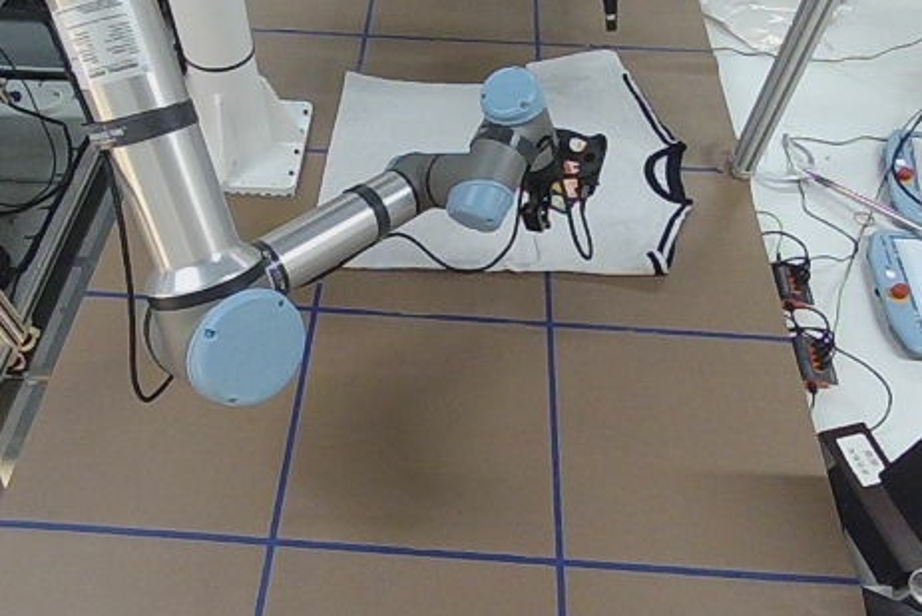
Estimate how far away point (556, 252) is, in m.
1.31
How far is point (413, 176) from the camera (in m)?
0.98
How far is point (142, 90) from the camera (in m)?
0.61
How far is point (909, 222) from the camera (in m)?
1.48
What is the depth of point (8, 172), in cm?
247.8
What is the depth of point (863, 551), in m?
1.11
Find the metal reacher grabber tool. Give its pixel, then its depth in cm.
(799, 160), 162.1 cm
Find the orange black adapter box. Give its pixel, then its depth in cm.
(791, 278), 138.4 cm
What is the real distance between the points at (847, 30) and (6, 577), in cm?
221.8
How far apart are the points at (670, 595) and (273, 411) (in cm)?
62.4
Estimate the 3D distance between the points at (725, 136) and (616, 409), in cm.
71.2
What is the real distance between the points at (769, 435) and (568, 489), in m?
0.33
